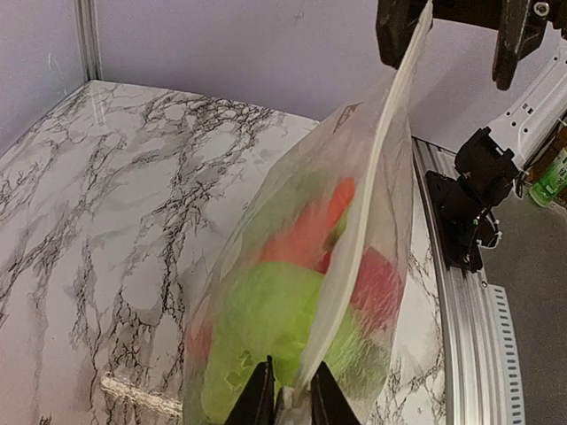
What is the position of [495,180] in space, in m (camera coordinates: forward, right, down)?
(0.320, 0.265, -0.049)

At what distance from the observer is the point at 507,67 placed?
2.44 inches

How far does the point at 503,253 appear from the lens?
41.4 cm

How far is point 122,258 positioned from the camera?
0.951 ft

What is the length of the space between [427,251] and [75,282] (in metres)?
0.438

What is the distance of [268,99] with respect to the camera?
1.840 ft

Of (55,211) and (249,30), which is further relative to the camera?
(249,30)

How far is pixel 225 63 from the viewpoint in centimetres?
51.4

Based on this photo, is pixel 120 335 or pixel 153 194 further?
pixel 153 194

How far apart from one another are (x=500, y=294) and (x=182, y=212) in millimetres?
459

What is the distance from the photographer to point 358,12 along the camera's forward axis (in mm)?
416

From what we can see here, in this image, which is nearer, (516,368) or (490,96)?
(516,368)

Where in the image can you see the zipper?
(358, 239)

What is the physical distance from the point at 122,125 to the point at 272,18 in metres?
0.316

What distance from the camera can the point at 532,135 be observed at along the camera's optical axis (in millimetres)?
280

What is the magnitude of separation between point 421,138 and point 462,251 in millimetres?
301

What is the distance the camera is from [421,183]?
1.585 feet

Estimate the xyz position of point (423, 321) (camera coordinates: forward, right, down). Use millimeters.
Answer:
(312, 158, 121)
